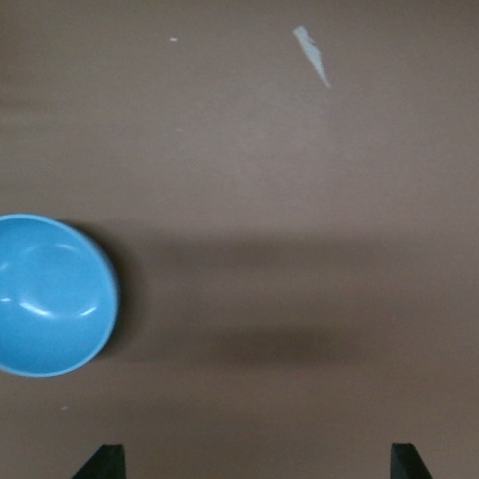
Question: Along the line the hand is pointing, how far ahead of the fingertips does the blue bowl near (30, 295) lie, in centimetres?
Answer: 23.7

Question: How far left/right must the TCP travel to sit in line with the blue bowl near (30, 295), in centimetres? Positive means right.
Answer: -22.0

